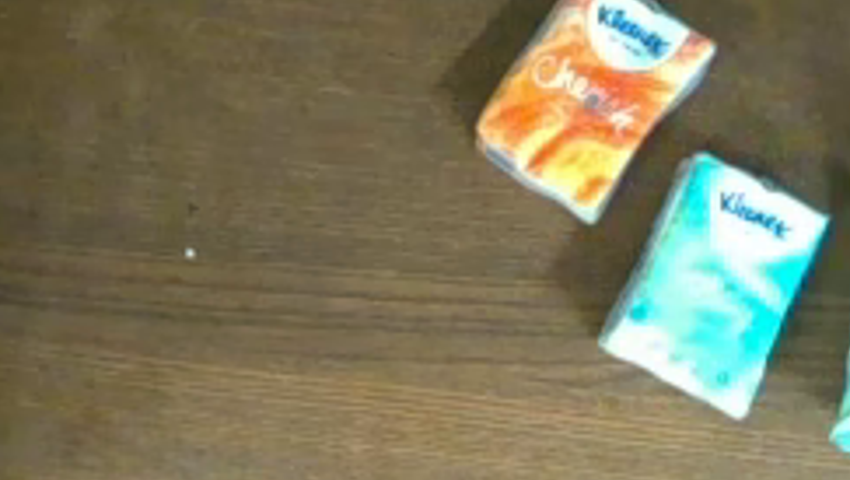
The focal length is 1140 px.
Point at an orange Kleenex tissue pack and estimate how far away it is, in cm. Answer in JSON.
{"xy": [606, 71], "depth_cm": 39.8}
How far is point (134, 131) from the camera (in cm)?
41.5
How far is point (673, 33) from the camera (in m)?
0.401
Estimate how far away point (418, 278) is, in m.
0.407
